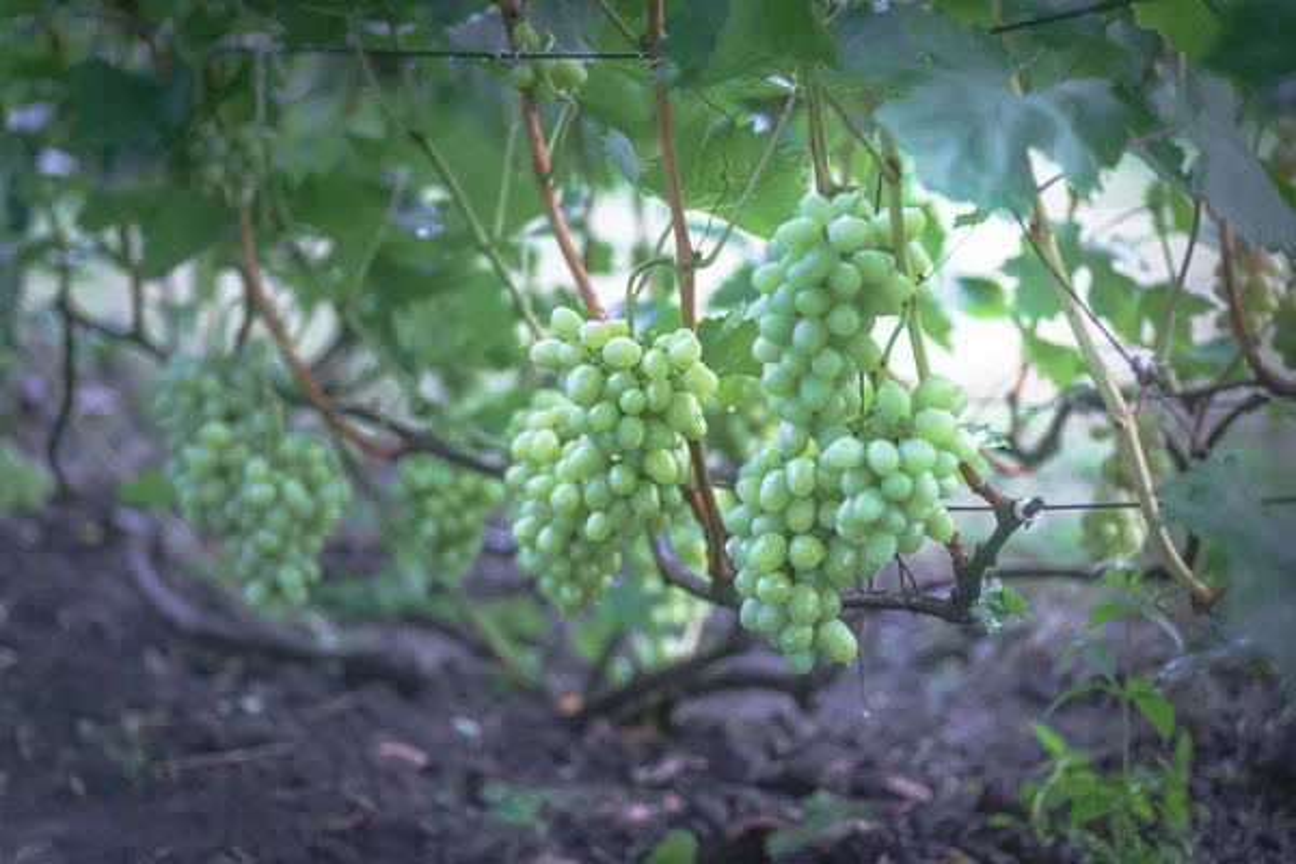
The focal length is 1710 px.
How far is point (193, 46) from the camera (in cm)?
158.1
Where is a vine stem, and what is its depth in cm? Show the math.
Pixel: (1113, 411)
Edges: (1035, 199), (1195, 610)
Size in the image = √((1195 − 1035)² + (610 − 199)²) = 441 px
Actual size ≈ 31.9 cm
Distance from the camera = focal length × actual size ÷ size in the image = 1710 × 31.9 ÷ 441 = 123.7 cm
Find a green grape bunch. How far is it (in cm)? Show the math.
Pixel: (603, 450)
Edges: (554, 599), (642, 342)
Size in the image = √((642 − 554)² + (599 − 342)²) = 272 px
Actual size ≈ 19.0 cm
Distance from the camera = focal length × actual size ÷ size in the image = 1710 × 19.0 ÷ 272 = 119.4 cm
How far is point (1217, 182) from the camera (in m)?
1.06
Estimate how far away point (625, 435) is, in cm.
115.9
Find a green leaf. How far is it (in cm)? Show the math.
Pixel: (1007, 137)
Edges: (882, 124), (1128, 135)
Size in the image = √((1128 − 882)² + (135 − 124)²) = 246 px
Actual size ≈ 14.8 cm
Distance from the camera = focal length × actual size ÷ size in the image = 1710 × 14.8 ÷ 246 = 102.9 cm
